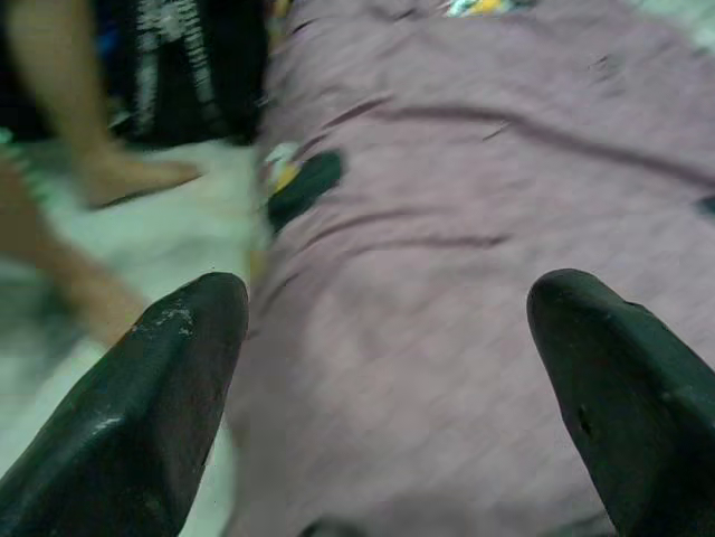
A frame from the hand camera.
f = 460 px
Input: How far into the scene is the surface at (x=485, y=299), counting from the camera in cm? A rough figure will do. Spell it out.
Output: Thirty centimetres
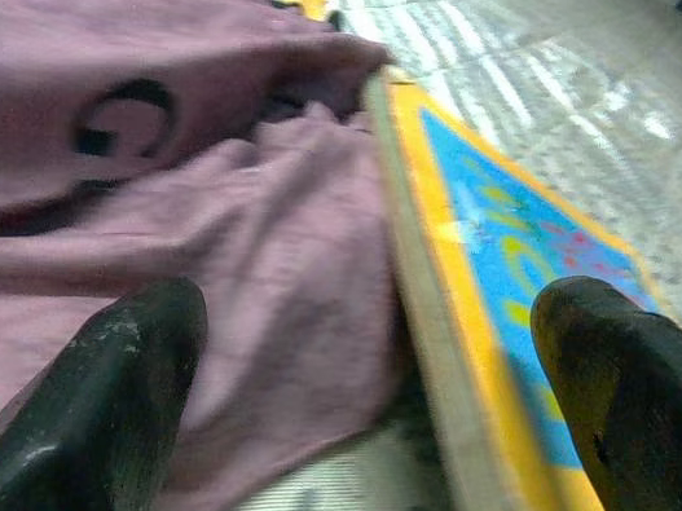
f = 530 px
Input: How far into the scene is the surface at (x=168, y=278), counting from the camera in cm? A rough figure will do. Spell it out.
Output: Ten centimetres
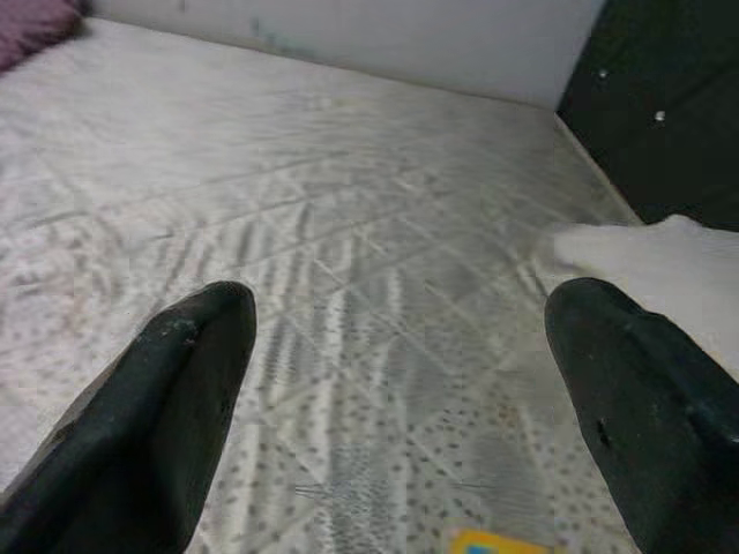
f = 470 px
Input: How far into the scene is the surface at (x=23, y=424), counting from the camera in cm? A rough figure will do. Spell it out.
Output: Forty centimetres
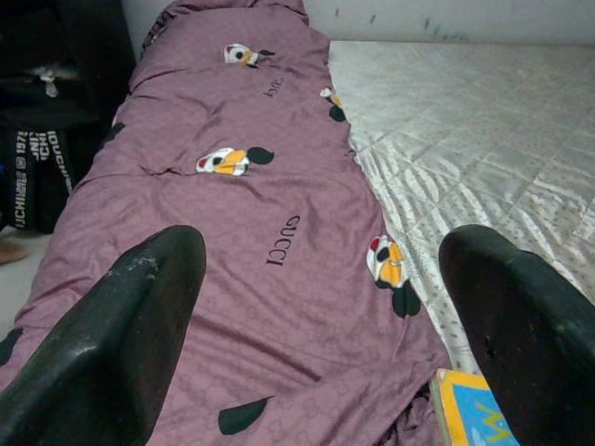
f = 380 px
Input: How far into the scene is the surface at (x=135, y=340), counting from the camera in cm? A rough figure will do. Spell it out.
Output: Six centimetres
